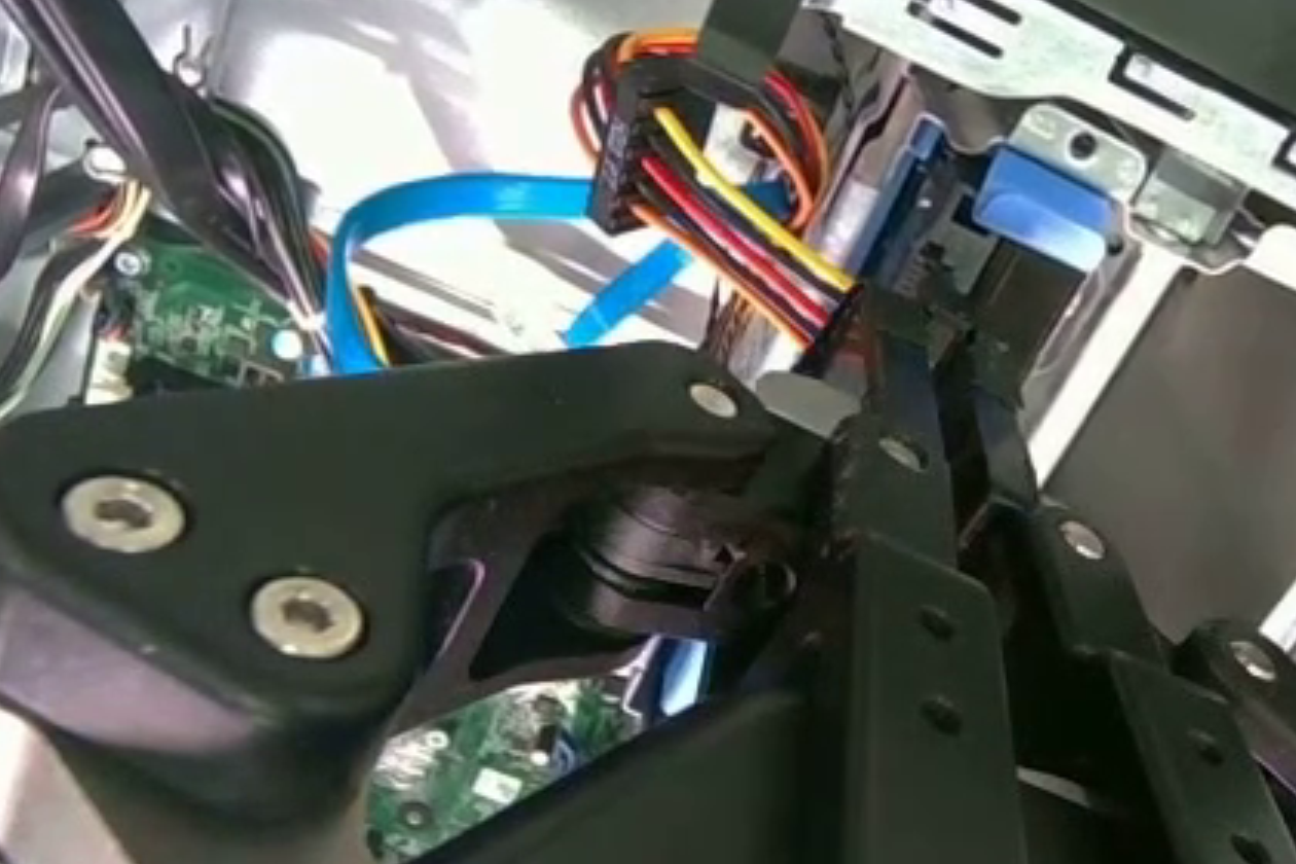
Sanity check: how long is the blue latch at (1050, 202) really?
Somewhere around 18 mm.
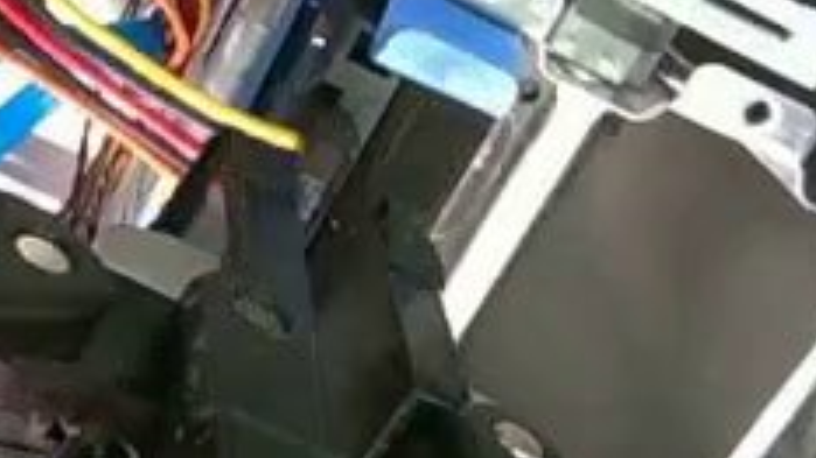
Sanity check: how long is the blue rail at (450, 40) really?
Somewhere around 19 mm.
